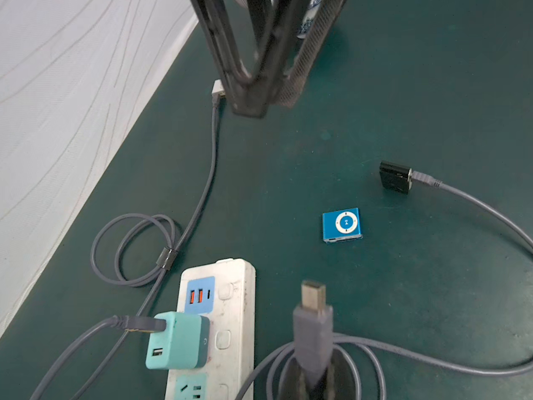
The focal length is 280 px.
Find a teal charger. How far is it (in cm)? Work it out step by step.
Location: (178, 345)
Edges: (149, 339), (208, 344)
Size in pixels = √((208 − 149)² + (344 − 339)²) = 59 px
True size ≈ 4.7 cm
Depth = focal length × true size / size in pixels = 280 × 4.7 / 59 = 22.3 cm
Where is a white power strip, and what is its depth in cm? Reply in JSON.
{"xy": [218, 287], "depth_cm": 28.5}
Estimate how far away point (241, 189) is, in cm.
37.3
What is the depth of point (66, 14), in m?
0.43
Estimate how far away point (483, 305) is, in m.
0.23
